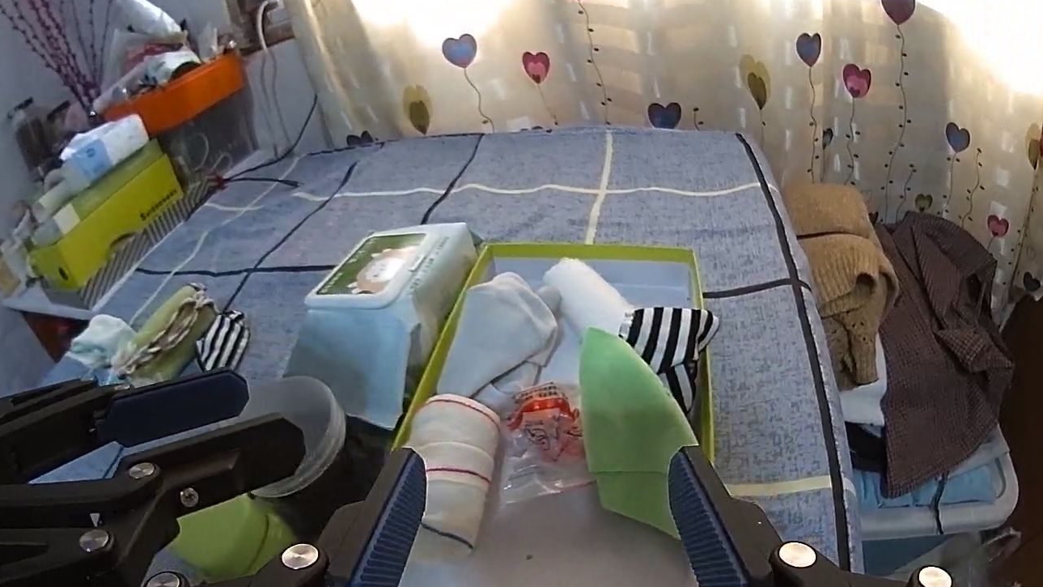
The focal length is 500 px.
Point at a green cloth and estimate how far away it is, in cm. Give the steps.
Position in the image: (633, 422)
Edge pixels: (634, 350), (646, 523)
Size in pixels = √((646 − 634)² + (523 − 350)²) = 173 px
Actual size ≈ 8.3 cm
Depth = focal length × actual size / size in pixels = 500 × 8.3 / 173 = 24.0 cm
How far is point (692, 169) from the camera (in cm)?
49.6
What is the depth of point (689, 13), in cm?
53.0
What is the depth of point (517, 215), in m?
0.453
